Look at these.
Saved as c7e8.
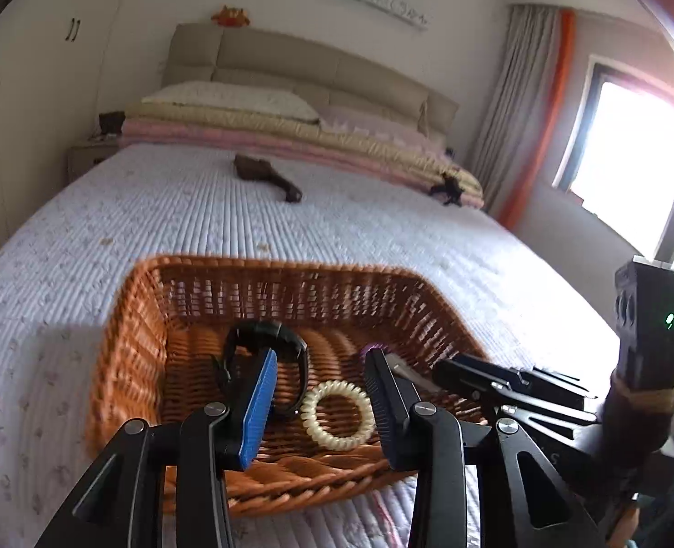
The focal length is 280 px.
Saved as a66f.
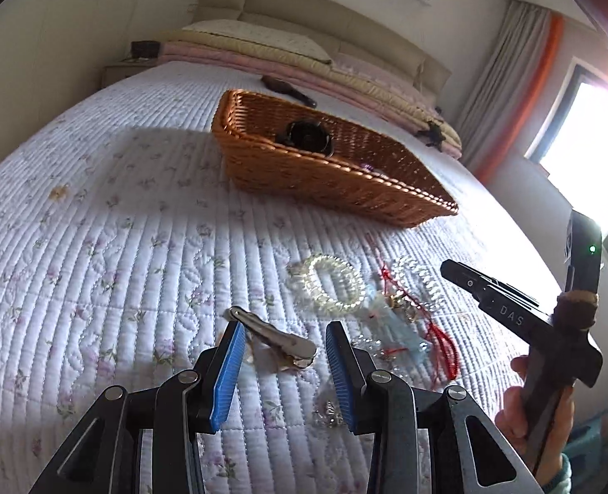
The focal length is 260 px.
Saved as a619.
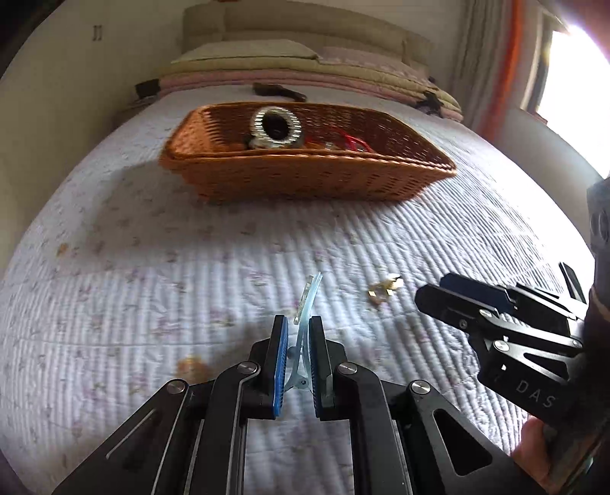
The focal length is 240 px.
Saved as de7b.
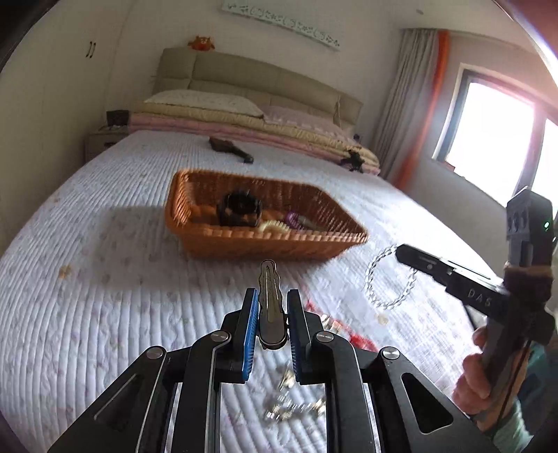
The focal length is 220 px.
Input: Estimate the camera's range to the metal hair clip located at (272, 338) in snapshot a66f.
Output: 140 mm
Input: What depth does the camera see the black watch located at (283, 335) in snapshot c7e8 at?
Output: 179 mm
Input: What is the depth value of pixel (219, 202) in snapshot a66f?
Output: 212 mm
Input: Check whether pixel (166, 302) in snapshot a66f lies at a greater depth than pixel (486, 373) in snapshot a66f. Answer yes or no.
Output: no
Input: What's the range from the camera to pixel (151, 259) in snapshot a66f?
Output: 148 mm
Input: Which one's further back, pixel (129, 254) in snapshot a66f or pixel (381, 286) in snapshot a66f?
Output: pixel (381, 286) in snapshot a66f
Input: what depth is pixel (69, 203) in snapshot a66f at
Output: 145 mm
